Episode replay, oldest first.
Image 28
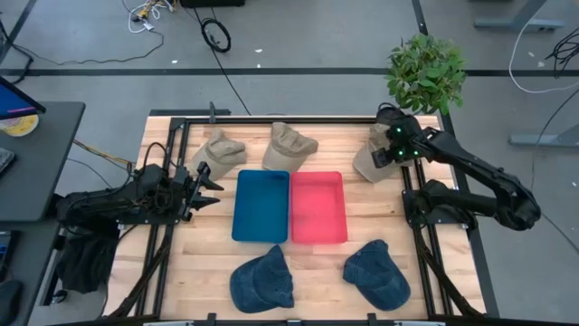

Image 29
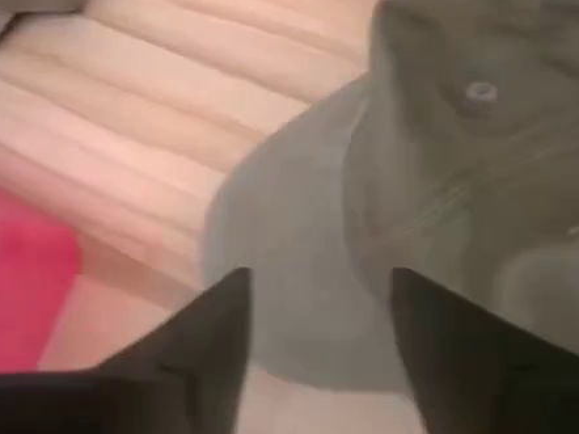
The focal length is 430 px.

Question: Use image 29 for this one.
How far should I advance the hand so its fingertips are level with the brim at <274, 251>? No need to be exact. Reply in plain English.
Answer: For the fingertips to be even with the brim at <274, 251>, the arm must advance 10 cm.

